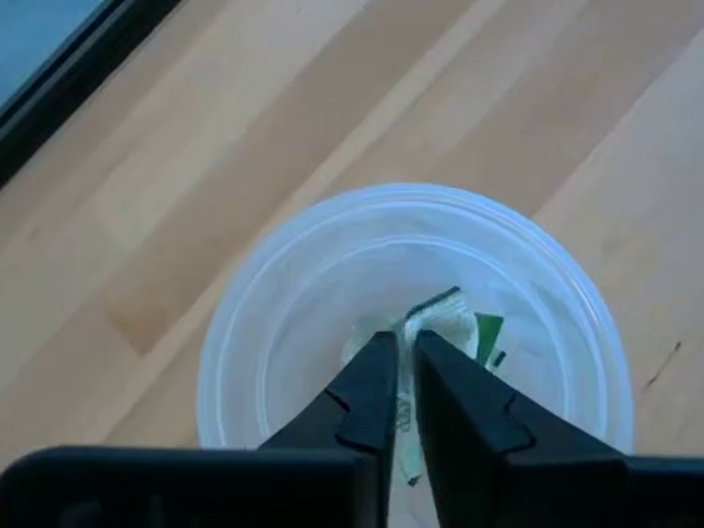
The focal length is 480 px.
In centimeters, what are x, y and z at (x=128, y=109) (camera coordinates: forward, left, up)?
(26.6, 12.7, 8.7)

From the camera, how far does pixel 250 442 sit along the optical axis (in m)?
0.129

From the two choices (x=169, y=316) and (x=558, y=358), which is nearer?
(x=558, y=358)

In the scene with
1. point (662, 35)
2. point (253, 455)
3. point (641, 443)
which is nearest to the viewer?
point (253, 455)

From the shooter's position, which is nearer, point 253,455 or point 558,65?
point 253,455

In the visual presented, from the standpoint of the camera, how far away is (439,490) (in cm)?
8.3

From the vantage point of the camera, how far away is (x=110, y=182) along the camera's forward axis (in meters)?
0.254

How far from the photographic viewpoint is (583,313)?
118 millimetres

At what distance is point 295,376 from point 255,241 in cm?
9.1

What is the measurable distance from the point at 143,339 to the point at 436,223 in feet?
0.519

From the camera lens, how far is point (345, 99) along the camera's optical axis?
24.1 cm

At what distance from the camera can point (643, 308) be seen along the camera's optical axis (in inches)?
7.44

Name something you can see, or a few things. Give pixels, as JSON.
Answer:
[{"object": "clear plastic cup", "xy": [255, 330]}]

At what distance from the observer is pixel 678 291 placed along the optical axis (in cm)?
18.8

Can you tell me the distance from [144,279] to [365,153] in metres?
0.125

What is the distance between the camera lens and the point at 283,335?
149 mm

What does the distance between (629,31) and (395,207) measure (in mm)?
175

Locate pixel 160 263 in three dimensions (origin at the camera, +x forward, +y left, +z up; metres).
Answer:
(0.234, 0.095, 0.000)
